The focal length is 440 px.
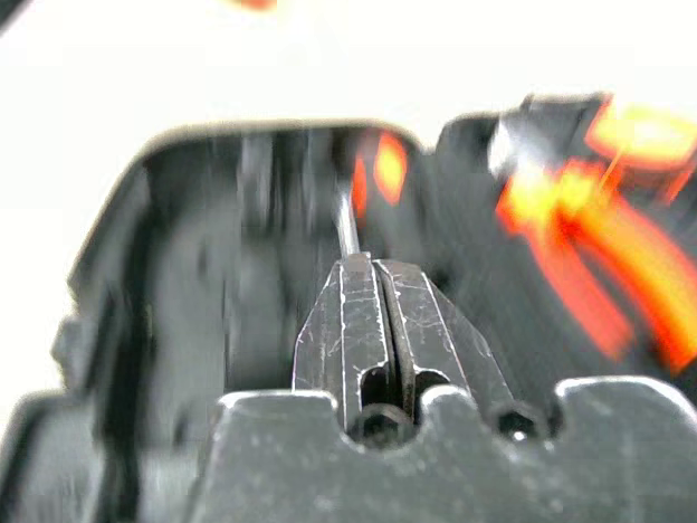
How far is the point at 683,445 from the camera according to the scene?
0.042 meters

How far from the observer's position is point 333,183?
21.2 centimetres

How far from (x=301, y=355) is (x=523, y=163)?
0.180 metres

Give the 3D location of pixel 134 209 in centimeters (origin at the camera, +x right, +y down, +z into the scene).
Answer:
(-9.0, -2.2, 18.3)

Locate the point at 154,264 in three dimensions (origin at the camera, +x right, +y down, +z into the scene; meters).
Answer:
(-0.082, 0.001, 0.185)

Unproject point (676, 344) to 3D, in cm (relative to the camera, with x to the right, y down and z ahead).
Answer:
(10.8, 2.7, 14.5)

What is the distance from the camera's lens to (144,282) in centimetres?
17.4

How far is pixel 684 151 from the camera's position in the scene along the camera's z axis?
20.6 cm

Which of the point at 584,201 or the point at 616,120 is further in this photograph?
the point at 616,120

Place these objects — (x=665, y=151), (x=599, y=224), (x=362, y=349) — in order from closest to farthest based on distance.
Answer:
(x=362, y=349) < (x=599, y=224) < (x=665, y=151)

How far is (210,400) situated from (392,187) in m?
0.113

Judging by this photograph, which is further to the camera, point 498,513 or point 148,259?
point 148,259

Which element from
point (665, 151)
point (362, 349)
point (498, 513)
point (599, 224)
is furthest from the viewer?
point (665, 151)

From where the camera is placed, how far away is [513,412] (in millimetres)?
53

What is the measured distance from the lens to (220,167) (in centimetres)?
21.9

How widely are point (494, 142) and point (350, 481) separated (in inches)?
8.42

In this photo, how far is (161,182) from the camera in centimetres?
20.5

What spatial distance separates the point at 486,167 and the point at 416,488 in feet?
0.629

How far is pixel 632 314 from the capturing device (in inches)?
6.14

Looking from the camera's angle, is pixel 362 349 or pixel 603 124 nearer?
pixel 362 349

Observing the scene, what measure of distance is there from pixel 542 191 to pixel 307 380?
16.7cm

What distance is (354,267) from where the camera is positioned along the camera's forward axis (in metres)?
0.083
